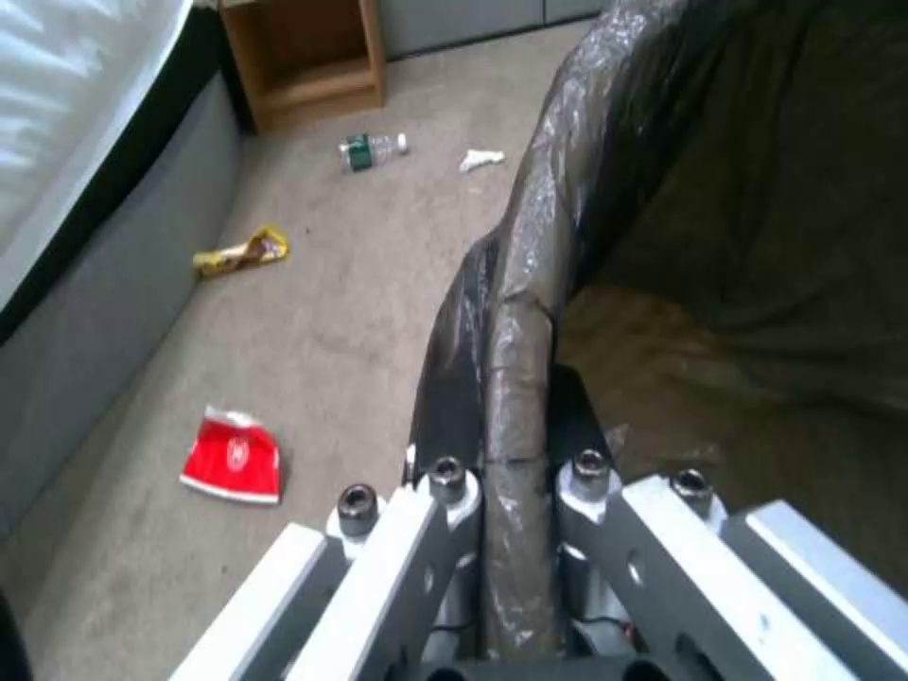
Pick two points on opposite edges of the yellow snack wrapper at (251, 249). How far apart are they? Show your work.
True size ≈ 19.8 cm
Opposite edges: (194, 268), (285, 238)
Apparent size = √((285 - 194)² + (268 - 238)²) = 96 px
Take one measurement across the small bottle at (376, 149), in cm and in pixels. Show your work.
True size ≈ 16.7 cm
Opposite edges: (341, 157), (407, 142)
Apparent size = √((407 - 341)² + (157 - 142)²) = 68 px
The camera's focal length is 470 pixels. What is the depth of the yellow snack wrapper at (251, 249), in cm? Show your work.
Distance from the camera = focal length · true size / apparent size = 470 · 19.8 / 96 = 96.9 cm
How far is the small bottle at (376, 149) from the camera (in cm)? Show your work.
Distance from the camera = focal length · true size / apparent size = 470 · 16.7 / 68 = 115.4 cm
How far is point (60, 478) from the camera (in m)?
0.73
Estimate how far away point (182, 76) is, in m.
1.04
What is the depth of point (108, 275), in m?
0.76
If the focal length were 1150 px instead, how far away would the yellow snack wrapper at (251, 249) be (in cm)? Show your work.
Distance from the camera = focal length · true size / apparent size = 1150 · 19.8 / 96 = 237.2 cm
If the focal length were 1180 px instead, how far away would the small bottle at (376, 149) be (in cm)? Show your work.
Distance from the camera = focal length · true size / apparent size = 1180 · 16.7 / 68 = 289.8 cm
